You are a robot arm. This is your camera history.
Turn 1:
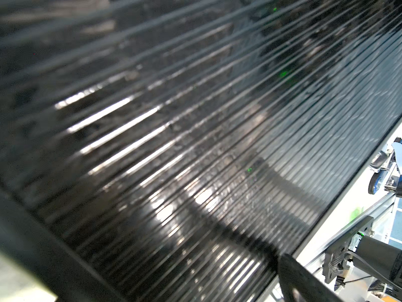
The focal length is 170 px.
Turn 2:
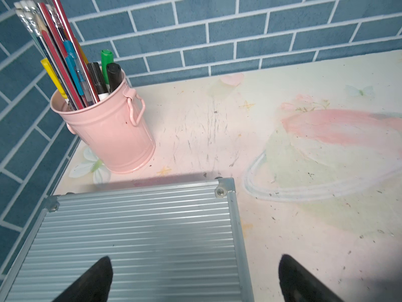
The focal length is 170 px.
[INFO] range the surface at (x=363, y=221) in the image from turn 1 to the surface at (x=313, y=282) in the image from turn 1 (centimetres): 42.6
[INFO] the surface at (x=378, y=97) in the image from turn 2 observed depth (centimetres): 29.4
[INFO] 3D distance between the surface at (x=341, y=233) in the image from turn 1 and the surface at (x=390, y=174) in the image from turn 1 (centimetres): 16.1
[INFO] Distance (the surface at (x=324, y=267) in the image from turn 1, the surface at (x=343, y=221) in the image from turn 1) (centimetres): 8.4
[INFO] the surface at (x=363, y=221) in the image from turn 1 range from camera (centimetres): 36.1
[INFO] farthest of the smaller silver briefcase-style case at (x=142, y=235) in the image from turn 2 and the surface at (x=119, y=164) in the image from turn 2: surface at (x=119, y=164) in the image from turn 2
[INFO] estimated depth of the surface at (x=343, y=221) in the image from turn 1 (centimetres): 30.9
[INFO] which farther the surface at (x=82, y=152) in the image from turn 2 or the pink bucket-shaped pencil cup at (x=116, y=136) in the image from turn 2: surface at (x=82, y=152) in the image from turn 2
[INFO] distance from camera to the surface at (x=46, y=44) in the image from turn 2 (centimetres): 18.5
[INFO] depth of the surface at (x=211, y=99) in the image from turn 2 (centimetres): 35.0
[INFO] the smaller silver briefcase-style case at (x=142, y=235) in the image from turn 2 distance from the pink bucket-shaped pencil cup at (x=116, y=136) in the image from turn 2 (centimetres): 12.1
